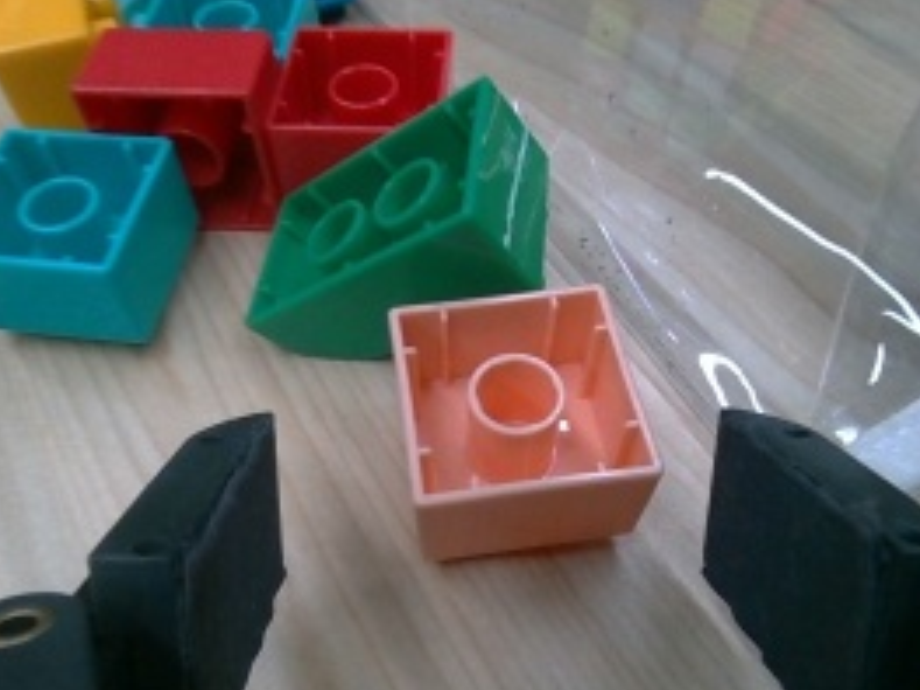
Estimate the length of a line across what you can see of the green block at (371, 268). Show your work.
Actual size ~ 5.6 cm
Edges: (266, 335), (547, 158)
Size in the image = sqrt((547 - 266)**2 + (335 - 158)**2) = 332 px
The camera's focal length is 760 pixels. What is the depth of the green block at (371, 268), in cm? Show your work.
Distance = focal length * actual size / size in the image = 760 * 5.6 / 332 = 12.8 cm
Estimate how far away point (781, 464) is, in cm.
7.6
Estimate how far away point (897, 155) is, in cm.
15.9
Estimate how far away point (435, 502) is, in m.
0.094
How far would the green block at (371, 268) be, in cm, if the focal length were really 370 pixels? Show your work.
Distance = focal length * actual size / size in the image = 370 * 5.6 / 332 = 6.2 cm
